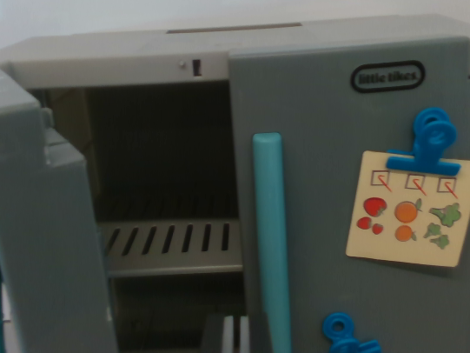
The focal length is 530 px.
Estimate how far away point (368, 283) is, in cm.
35.6
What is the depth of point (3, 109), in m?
0.221
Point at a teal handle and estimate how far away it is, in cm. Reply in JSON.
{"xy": [271, 240], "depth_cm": 32.8}
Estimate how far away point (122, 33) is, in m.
0.515
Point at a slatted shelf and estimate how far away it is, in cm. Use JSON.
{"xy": [172, 244], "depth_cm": 46.3}
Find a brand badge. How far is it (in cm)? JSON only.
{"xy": [388, 76], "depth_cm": 31.6}
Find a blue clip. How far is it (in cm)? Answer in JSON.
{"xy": [429, 144], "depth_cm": 31.8}
